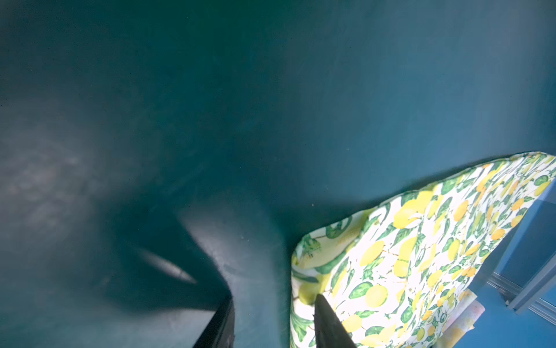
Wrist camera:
Question: I need to know if the surface at [334, 97] is closer than 150 millimeters to the camera.
Answer: Yes.

Question: distance camera the surface at [298, 122]
Answer: 71 millimeters.

Question: dist the surface at [334, 97] to the surface at [197, 250]?
Answer: 76 millimeters.

Question: Which is the closer of the two, the surface at [449, 286] or the surface at [351, 330]?
Answer: The surface at [351, 330].

Question: Note to self: check how much farther the surface at [501, 25] is from the camera than the surface at [218, 198].
Answer: 35 millimeters.

